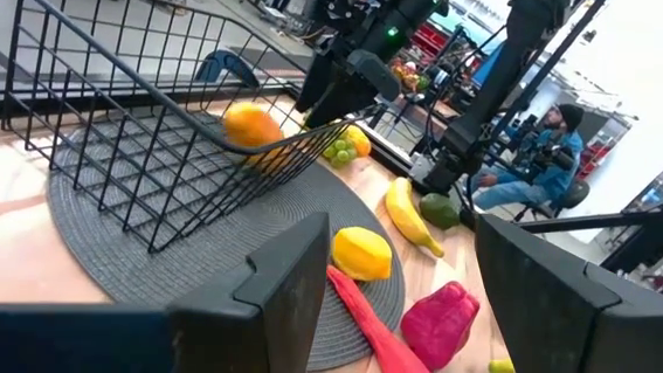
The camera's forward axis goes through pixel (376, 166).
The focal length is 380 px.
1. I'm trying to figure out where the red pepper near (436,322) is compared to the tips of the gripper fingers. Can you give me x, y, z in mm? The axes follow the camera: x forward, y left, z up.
250, -48, -130
